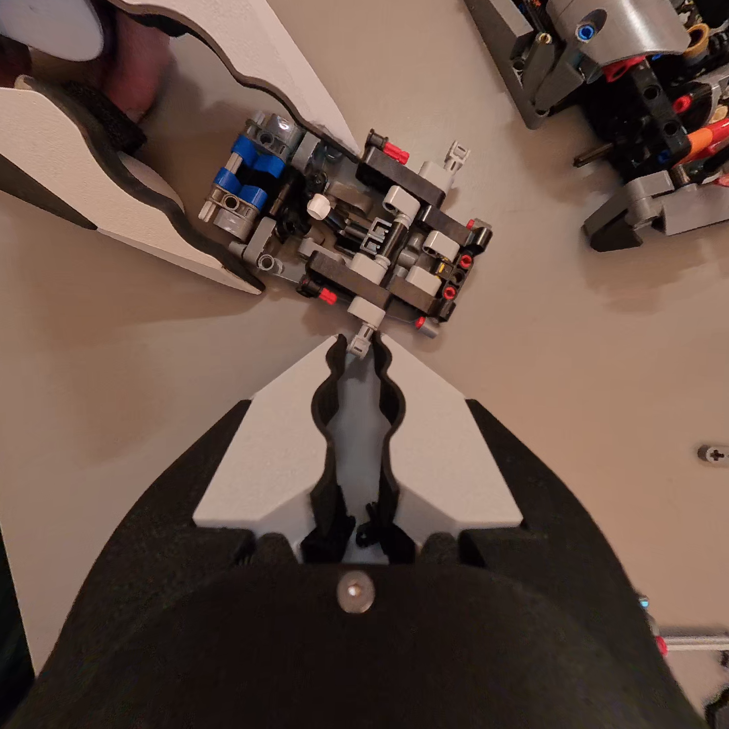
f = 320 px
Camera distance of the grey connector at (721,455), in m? 0.141 metres
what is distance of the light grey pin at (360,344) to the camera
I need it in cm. 14.3 centimetres
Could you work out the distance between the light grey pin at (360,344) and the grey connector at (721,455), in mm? 162 millimetres
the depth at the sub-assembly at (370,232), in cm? 14.2 centimetres
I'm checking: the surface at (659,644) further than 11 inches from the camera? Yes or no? no
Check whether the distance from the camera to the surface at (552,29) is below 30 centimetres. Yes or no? yes
